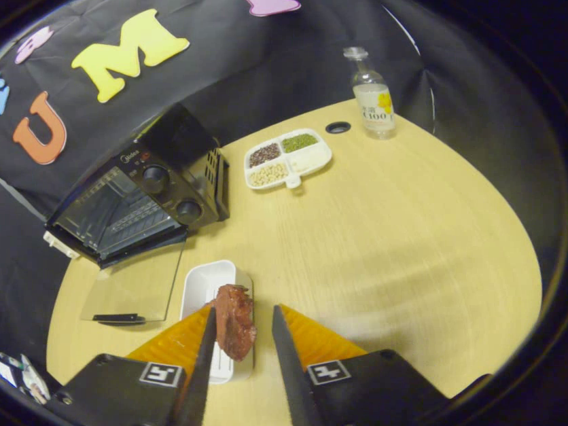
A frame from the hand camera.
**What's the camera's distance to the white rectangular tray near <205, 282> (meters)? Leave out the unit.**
0.247

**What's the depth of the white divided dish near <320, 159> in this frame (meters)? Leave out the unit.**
0.374

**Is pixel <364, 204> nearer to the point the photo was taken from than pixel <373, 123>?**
Yes

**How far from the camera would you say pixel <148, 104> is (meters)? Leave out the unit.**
0.488

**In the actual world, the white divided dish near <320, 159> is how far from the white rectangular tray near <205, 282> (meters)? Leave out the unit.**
0.292

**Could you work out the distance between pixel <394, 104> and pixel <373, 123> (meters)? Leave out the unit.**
0.455

